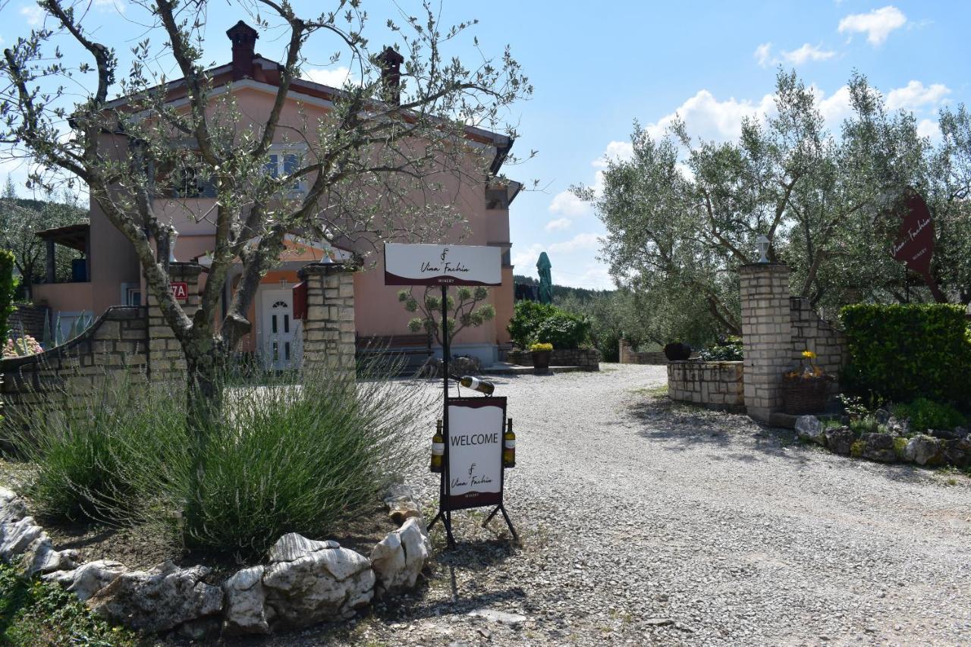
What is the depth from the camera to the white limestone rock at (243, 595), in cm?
397.7
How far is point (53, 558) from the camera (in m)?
4.46
